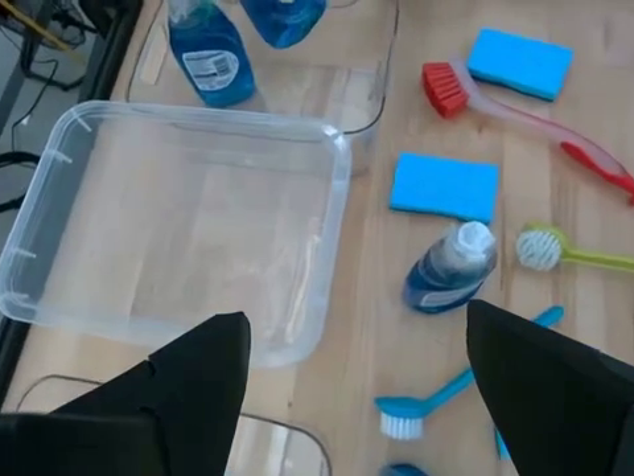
Distance of point x=205, y=48 from the lens? (in centimetres) Reply in plain English. Answer: Looking through the camera, point x=205, y=48 is about 44.0 centimeters away.
What distance separates point x=534, y=335 from the camera? (in centimetres) Reply in plain English. Answer: In camera coordinates, point x=534, y=335 has a depth of 8.2 centimeters.
How far apart are point x=205, y=48 and point x=17, y=368 in real space, point to point? (in centimetres) Reply in plain English. Answer: The distance separating point x=205, y=48 and point x=17, y=368 is roughly 39.2 centimeters.
Nearer to camera: point x=375, y=360, or point x=519, y=58? Reply in plain English. Answer: In the depth comparison of point x=375, y=360 and point x=519, y=58, the closer one is point x=375, y=360.
In the actual world, point x=514, y=159 is how far from point x=375, y=360? (in centimetres) Reply in plain English. Answer: The vector from point x=514, y=159 to point x=375, y=360 has a length of 26.1 centimeters.
Is the distance from the camera to point x=514, y=159 greater than the distance to point x=48, y=122? Answer: No.
What distance is point x=17, y=368 from the camera at? (in centimetres) Reply in plain English. Answer: The z-distance from the camera to point x=17, y=368 is 44.9 centimeters.
